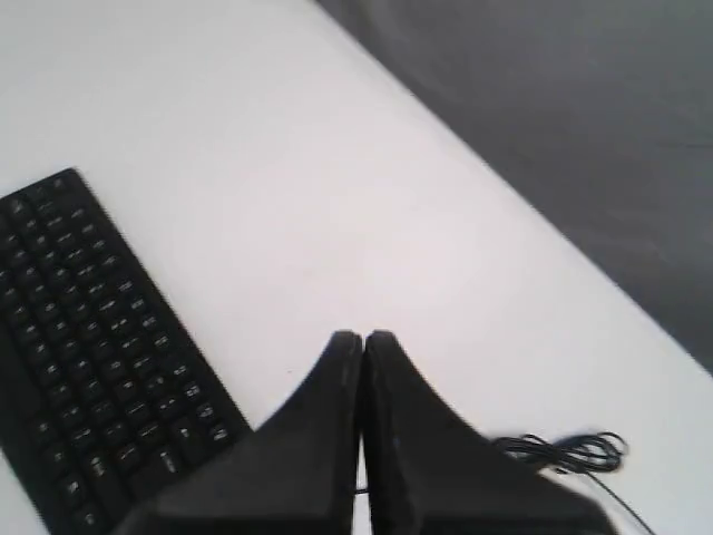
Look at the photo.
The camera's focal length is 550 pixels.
Input: Compare the depth of the point at (120,298) and the point at (202,134). Which is farther?
Options: the point at (120,298) | the point at (202,134)
Output: the point at (202,134)
Input: Let me know the depth of the point at (398,105).
Options: 0.34 m | 0.19 m | 0.61 m
Output: 0.61 m
Input: How far away does the point at (246,272) sit from the point where this was shot?
Options: 1.16 m | 1.80 m | 0.75 m | 0.48 m
Output: 0.48 m
